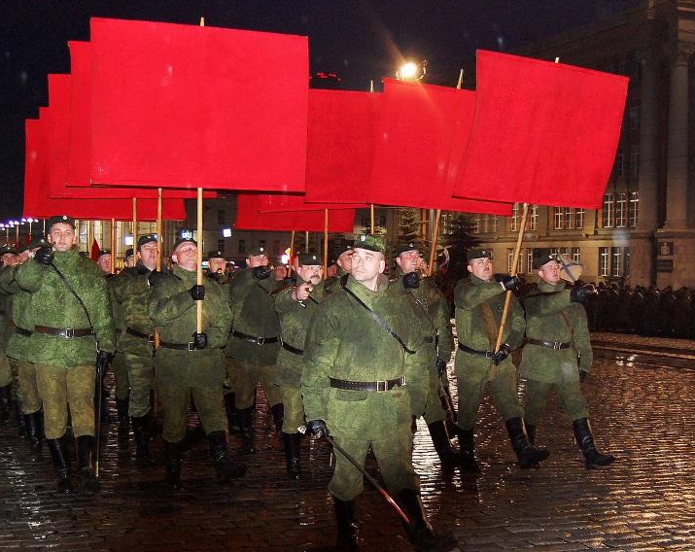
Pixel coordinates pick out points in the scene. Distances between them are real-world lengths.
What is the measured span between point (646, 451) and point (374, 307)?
4729mm

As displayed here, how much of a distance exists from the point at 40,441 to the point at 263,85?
156 inches

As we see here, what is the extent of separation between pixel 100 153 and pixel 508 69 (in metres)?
3.54

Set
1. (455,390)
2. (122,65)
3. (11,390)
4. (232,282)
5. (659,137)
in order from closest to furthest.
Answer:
(122,65), (232,282), (11,390), (455,390), (659,137)

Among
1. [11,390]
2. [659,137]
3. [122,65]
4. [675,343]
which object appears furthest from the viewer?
[659,137]

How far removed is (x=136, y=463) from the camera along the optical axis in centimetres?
882

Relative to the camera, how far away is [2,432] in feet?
34.1

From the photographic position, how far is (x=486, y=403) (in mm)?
13376

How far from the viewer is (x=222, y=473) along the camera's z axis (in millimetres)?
7917

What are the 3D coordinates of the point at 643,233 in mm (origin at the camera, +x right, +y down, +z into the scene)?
(16023, -2286, 55290)

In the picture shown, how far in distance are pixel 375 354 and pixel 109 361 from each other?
296cm

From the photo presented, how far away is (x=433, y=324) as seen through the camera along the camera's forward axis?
29.5 ft

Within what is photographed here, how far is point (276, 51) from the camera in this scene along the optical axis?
27.3ft

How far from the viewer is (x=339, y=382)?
234 inches

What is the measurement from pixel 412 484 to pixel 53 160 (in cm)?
719

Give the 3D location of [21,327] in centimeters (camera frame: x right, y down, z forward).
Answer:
(-251, 40, 788)

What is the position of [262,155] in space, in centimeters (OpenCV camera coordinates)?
(-69, -99, 837)

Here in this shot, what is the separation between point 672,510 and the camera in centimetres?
715

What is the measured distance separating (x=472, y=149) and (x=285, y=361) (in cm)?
247

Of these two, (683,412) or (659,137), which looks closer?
(683,412)

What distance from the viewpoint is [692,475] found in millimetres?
8418

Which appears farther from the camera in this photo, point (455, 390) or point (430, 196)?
point (455, 390)
